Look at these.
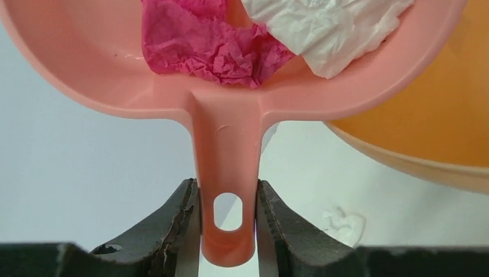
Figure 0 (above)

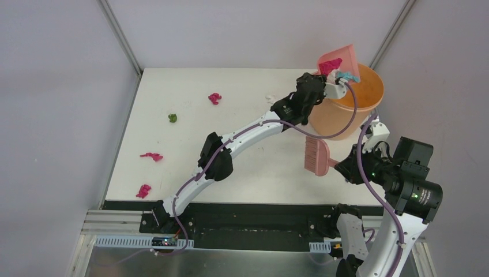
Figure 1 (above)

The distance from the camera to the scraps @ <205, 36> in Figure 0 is 119 millimetres.
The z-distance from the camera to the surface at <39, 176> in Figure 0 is 422 millimetres.
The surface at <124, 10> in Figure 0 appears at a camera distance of 123 millimetres.
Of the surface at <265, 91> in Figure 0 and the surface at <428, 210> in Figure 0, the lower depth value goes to the surface at <265, 91> in Figure 0.
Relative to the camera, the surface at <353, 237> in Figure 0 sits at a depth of 385 millimetres.
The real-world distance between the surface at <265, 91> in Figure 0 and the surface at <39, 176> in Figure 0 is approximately 416 millimetres.
